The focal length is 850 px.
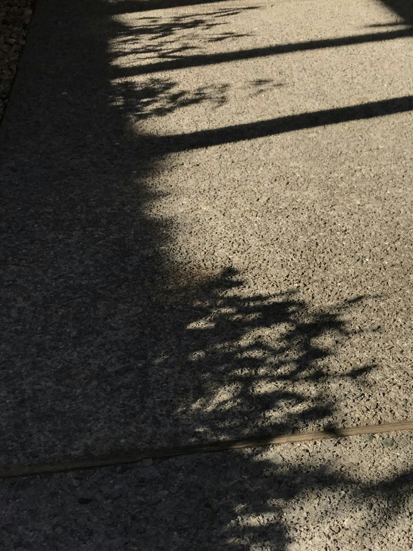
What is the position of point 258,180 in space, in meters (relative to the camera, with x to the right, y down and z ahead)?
(0.26, -0.47, 4.26)

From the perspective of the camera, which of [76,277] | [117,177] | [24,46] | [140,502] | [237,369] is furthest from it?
[24,46]

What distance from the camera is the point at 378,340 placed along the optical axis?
3.01 metres

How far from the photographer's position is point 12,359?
3.01m

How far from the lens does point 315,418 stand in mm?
2663

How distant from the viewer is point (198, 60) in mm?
6107

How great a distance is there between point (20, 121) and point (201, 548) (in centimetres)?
350

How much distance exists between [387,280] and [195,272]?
780mm

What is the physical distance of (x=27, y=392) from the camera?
2.83 m

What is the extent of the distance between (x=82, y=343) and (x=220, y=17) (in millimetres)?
4625

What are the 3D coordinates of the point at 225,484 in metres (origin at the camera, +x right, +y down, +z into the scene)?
(0.05, 0.60, 2.42)

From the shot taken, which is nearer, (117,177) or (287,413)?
(287,413)

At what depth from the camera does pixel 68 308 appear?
3.28 metres

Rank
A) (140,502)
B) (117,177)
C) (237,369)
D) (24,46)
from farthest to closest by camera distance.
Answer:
1. (24,46)
2. (117,177)
3. (237,369)
4. (140,502)

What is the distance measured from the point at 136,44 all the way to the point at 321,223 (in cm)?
319

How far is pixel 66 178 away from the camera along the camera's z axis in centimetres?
435

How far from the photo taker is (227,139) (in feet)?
15.6

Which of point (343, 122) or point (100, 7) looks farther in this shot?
point (100, 7)

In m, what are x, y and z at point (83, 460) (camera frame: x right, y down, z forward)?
(-0.37, 0.55, 2.53)

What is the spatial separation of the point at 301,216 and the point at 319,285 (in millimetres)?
611

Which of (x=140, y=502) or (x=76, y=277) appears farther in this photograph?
(x=76, y=277)

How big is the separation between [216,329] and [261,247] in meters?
0.66

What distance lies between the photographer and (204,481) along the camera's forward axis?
243cm
